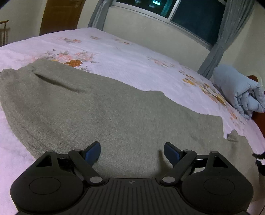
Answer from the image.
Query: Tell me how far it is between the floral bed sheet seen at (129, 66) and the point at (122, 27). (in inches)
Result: 51.7 in
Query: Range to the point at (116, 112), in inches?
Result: 7.9 in
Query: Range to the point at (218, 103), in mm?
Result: 586 mm
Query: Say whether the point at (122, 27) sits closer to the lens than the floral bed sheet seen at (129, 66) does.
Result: no
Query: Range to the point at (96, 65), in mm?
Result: 358 mm
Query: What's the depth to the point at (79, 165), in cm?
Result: 7.6 cm
